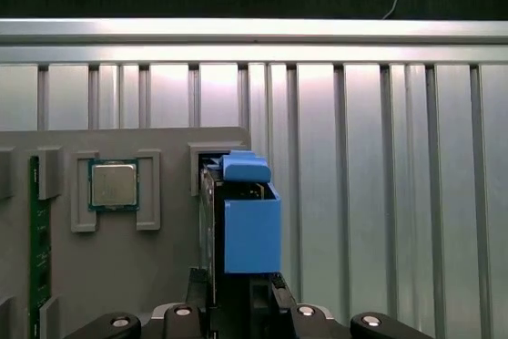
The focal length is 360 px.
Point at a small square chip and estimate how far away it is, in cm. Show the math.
Position in the image: (112, 178)
Endpoints: (113, 160), (113, 210)
Size in pixels = 210 - 160 = 50 px
Real size ~ 3.6 cm
Distance = focal length * real size / size in pixels = 360 * 3.6 / 50 = 25.9 cm
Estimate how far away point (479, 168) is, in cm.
30.4
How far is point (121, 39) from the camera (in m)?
0.289
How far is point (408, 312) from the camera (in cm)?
29.4
